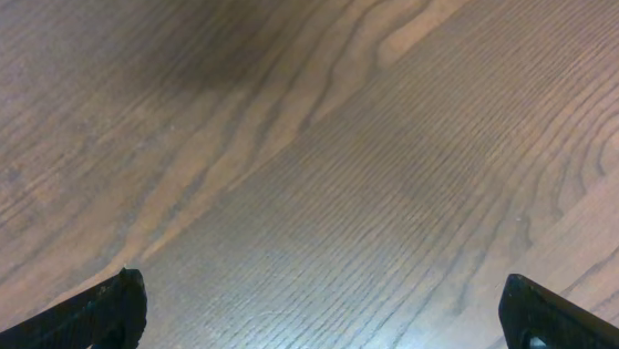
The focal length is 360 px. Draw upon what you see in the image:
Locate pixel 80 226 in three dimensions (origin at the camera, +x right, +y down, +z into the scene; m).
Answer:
(-0.158, 0.036, 0.252)

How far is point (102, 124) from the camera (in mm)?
257

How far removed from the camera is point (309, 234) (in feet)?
0.858

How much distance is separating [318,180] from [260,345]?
4.85 inches

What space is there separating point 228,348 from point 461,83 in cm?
26.2

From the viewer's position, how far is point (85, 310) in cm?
7.4

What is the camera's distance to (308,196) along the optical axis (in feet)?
0.864

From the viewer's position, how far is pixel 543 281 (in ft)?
0.890

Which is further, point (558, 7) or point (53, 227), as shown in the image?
point (558, 7)

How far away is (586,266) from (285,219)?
240 mm

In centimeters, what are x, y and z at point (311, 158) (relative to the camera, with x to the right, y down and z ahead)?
(0.2, -1.1, 26.5)

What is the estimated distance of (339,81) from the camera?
0.270m

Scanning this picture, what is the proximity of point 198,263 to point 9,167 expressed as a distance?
144mm

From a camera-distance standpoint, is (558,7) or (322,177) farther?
(558,7)

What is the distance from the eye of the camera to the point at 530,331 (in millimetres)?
81

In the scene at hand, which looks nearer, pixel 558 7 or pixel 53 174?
pixel 53 174

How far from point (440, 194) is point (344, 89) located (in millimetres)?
108

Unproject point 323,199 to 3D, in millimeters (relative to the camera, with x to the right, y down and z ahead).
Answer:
(11, 19, 264)

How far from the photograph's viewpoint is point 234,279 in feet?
0.840

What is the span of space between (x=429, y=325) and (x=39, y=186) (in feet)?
0.962

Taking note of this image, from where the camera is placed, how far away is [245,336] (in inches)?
10.00
